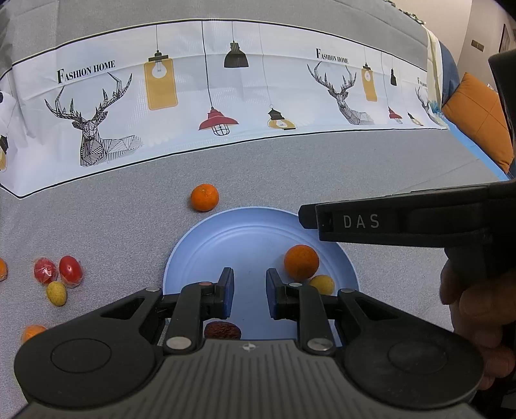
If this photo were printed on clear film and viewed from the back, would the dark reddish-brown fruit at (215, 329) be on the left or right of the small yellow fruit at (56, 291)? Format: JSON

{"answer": "left"}

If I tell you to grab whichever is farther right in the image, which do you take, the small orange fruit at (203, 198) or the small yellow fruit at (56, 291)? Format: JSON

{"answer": "the small orange fruit"}

